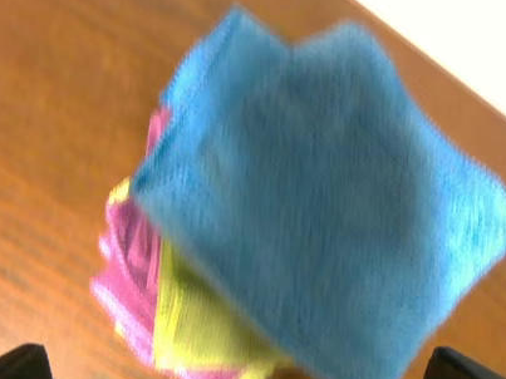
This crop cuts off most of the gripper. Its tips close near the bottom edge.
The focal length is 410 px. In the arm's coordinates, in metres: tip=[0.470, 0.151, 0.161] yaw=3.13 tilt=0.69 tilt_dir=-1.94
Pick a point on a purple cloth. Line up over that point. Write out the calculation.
Purple cloth: at (124, 284)
Spot straight below the gripper: (173, 333)
Gap right in the picture ≈ -0.021 m
Gap up in the picture ≈ 0.023 m
Picture right, in the arm's axes = (cos(yaw), sin(yaw)) = (cos(3.13), sin(3.13)) = (-1.000, 0.012)
Picture up, in the arm's axes = (-sin(yaw), cos(yaw)) = (-0.012, -1.000)
Move = gap right × picture right + gap up × picture up = -0.021 × (-1.000, 0.012) + 0.023 × (-0.012, -1.000) = (0.021, -0.023) m
New position = tip + move = (0.470, 0.151) + (0.021, -0.023) = (0.491, 0.128) m
Length of the move = √(0.021² + (-0.023)²) = 0.031 m
Lined up before moving (within 0.02 m)? 0.031 ≥ 0.02, so no
